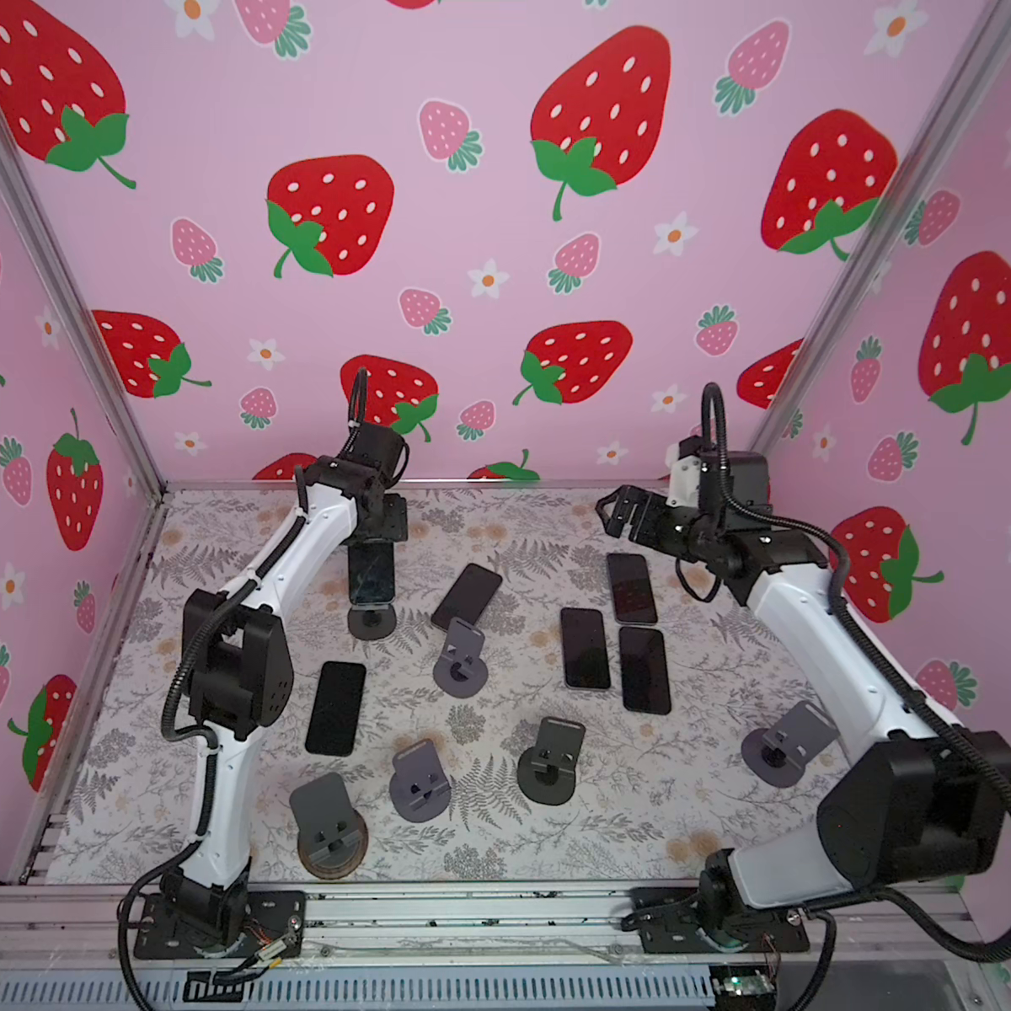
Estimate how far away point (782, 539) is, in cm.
59.5
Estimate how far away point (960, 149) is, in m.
0.781
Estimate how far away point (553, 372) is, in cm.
108.0
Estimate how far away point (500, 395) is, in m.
1.122
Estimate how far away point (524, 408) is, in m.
1.141
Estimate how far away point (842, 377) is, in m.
0.976
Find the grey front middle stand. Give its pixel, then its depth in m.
(420, 789), 0.805 m
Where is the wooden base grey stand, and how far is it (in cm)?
(328, 819), 75.2 cm
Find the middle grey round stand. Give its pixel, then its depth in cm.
(462, 670), 92.0 cm
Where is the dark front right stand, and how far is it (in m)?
(548, 771), 0.825 m
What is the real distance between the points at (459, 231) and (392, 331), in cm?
18.9
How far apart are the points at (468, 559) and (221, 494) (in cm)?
50.6
